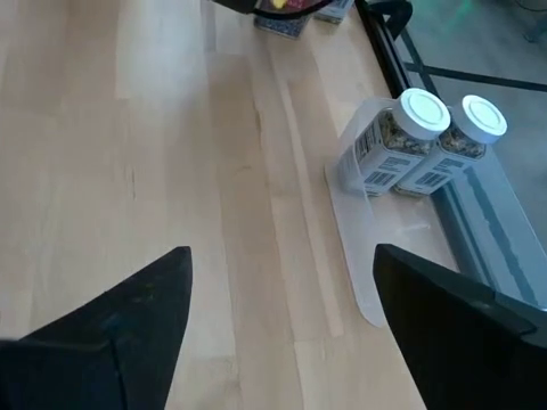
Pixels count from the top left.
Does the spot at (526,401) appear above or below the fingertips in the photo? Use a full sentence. The spot at (526,401) appears below the fingertips in the photo.
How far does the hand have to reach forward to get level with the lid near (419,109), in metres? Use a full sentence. Depth-wise, along the approach, the lid near (419,109) lies in front of the fingers by 0.201m.
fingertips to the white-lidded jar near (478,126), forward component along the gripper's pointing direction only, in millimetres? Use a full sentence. Looking down the gripper's axis, the fingertips are behind the white-lidded jar near (478,126) by 212mm.
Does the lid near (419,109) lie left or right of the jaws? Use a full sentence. To center on the lid near (419,109), the arm must translate right.
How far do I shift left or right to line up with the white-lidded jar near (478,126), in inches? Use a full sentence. The side-to-side move that centers the gripper on the white-lidded jar near (478,126) is 7.1in to the right.
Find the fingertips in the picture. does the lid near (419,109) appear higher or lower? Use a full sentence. In the picture, the lid near (419,109) appears higher than the fingertips.
